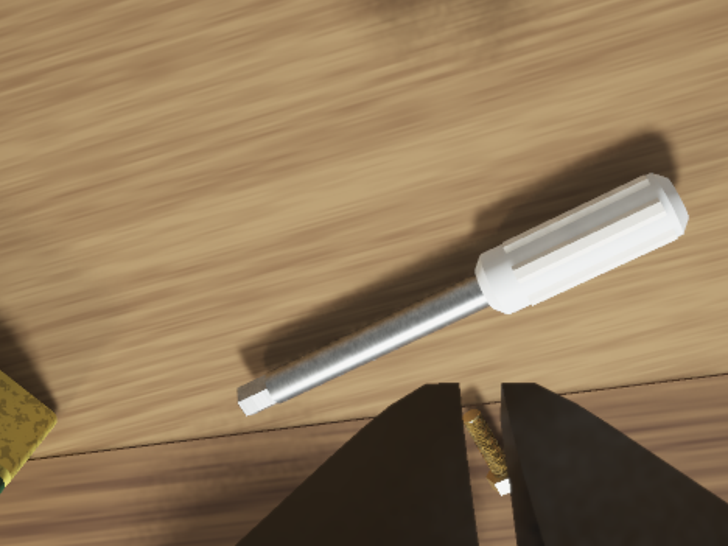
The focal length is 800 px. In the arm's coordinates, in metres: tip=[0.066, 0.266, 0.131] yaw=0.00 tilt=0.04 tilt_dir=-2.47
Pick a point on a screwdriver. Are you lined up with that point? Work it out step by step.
Screwdriver: at (498, 282)
Where the gripper would land: (470, 247)
Offset right in the picture ≈ 0.007 m
Offset up in the picture ≈ -0.003 m
Picture right, in the arm's axes = (cos(yaw), sin(yaw)) = (cos(0.00), sin(0.00)) = (1.000, 0.000)
Picture up, in the arm's axes = (-sin(yaw), cos(yaw)) = (0.000, 1.000)
Move = offset right × picture right + offset up × picture up = 0.007 × (1.000, 0.000) + (-0.003) × (0.000, 1.000) = (0.007, -0.003) m
Target = tip + move = (0.066, 0.266) + (0.007, -0.003) = (0.073, 0.263) m
Length of the move = √(0.007² + (-0.003)²) = 0.008 m
Lined up (within 0.02 m)? 0.008 < 0.02, so yes
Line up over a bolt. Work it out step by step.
Bolt: at (489, 450)
Where the gripper would land: (470, 247)
Offset right in the picture ≈ 0.006 m
Offset up in the picture ≈ -0.059 m
Picture right, in the arm's axes = (cos(yaw), sin(yaw)) = (cos(0.00), sin(0.00)) = (1.000, 0.000)
Picture up, in the arm's axes = (-sin(yaw), cos(yaw)) = (0.000, 1.000)
Move = offset right × picture right + offset up × picture up = 0.006 × (1.000, 0.000) + (-0.059) × (0.000, 1.000) = (0.006, -0.059) m
Target = tip + move = (0.066, 0.266) + (0.006, -0.059) = (0.072, 0.207) m
Length of the move = √(0.006² + (-0.059)²) = 0.059 m
Lined up before the move (within 0.02 m)? 0.059 ≥ 0.02, so no
